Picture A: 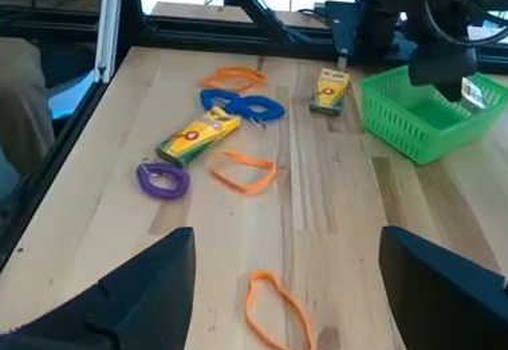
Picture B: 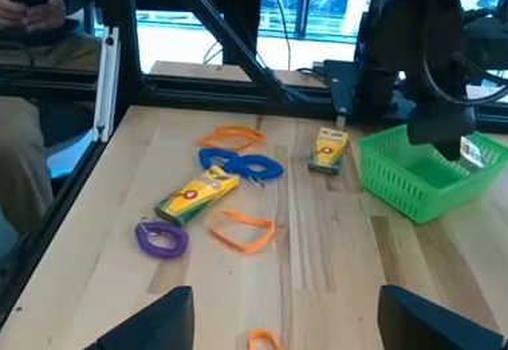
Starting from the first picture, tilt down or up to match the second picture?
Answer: up
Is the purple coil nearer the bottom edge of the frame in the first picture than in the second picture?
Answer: no
